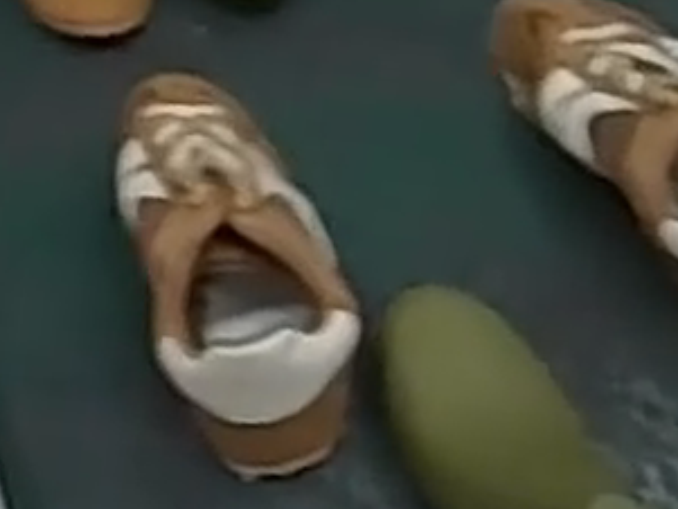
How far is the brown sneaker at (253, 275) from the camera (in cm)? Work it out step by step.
Edges: (151, 74), (315, 466)
Real size parallel to the image plane: about 20.3 cm
Size in the image = sqrt((315 - 151)^2 + (466 - 74)^2) = 425 px
Focal length: about 1720 px
Distance = focal length * real size / size in the image = 1720 * 20.3 / 425 = 82.2 cm
